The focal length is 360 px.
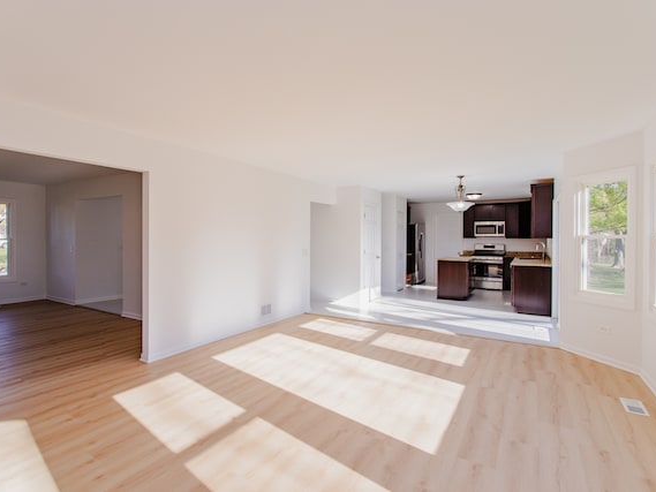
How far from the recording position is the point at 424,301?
7807 mm

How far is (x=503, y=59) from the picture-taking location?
7.28 feet

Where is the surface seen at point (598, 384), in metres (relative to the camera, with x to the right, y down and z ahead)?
(2.59, 1.32, 3.54)

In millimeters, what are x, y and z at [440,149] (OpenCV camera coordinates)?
(1363, -1172, 4425)

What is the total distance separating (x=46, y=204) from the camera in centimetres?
781

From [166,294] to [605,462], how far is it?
4.11 metres

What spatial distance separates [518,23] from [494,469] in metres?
2.50

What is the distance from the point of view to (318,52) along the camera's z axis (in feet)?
6.89

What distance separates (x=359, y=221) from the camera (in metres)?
7.35

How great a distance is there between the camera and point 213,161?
15.4ft

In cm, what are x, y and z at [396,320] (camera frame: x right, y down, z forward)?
(110, 122, 592)

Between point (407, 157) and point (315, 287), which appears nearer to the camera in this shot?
point (407, 157)

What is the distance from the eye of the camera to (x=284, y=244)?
5.98m

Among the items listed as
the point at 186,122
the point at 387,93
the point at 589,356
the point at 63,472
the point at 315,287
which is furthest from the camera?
the point at 315,287

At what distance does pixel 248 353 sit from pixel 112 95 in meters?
2.97

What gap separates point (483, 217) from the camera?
9982 mm

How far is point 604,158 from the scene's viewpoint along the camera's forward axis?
4140 mm

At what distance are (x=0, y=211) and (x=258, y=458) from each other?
8.23 m

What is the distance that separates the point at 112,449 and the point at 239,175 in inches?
142

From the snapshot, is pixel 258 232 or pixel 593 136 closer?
pixel 593 136

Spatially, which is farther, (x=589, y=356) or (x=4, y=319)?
(x=4, y=319)

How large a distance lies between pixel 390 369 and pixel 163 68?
11.0ft

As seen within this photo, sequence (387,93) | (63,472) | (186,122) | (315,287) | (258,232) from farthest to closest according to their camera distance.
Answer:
(315,287)
(258,232)
(186,122)
(387,93)
(63,472)
